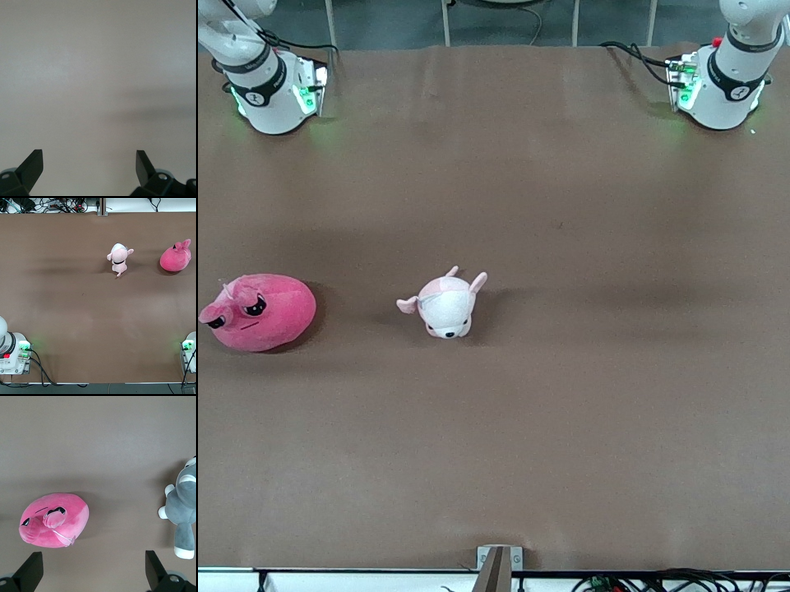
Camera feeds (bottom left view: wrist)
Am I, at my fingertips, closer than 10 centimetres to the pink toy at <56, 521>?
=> no
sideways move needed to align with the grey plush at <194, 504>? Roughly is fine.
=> right by 23 centimetres
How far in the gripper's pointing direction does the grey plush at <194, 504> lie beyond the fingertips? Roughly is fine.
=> 26 centimetres
